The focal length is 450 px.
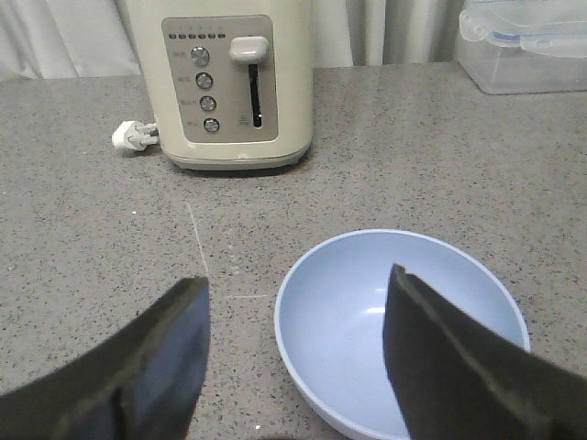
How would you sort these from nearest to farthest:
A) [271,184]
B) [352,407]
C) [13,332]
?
[352,407] → [13,332] → [271,184]

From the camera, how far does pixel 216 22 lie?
33.6 centimetres

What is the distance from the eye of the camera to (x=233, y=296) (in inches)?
12.92

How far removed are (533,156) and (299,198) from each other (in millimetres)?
240

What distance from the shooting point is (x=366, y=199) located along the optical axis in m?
0.408

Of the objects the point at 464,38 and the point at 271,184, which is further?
the point at 464,38

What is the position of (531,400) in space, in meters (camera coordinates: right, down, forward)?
(0.034, 0.028, 0.064)

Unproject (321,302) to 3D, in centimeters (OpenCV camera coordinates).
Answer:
(1.8, 6.7, 29.1)

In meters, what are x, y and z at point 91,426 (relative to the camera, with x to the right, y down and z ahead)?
(-0.028, 0.031, 0.062)

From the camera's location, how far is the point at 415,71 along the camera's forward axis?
61.2 centimetres

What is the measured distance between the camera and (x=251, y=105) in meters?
0.381

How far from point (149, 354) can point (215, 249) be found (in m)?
0.289

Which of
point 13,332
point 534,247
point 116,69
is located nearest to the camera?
point 13,332

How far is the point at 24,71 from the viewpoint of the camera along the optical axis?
0.622m

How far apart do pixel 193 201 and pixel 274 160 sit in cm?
8.3

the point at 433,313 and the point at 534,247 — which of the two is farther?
the point at 534,247

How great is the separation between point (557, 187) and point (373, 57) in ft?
1.031

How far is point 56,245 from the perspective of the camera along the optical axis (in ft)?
1.227

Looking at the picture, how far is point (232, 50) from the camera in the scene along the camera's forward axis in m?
0.328

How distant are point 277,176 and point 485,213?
0.191 meters

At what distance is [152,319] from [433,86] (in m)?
0.553

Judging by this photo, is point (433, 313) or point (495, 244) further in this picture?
point (495, 244)

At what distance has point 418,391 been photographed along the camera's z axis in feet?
0.314
